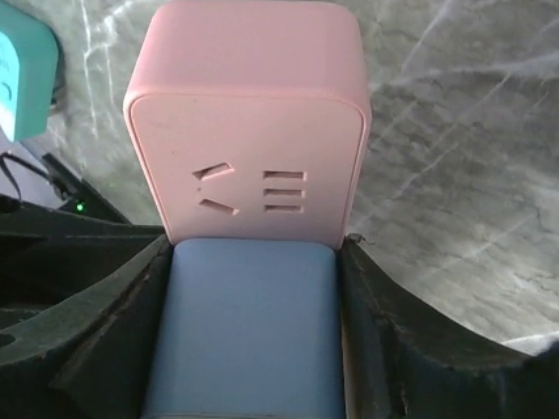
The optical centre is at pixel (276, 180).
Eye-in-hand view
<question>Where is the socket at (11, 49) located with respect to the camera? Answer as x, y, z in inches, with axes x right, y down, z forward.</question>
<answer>(-7.4, -3.7, 14.4)</answer>
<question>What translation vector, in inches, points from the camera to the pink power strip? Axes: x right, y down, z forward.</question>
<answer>(-0.2, -0.5, 3.4)</answer>
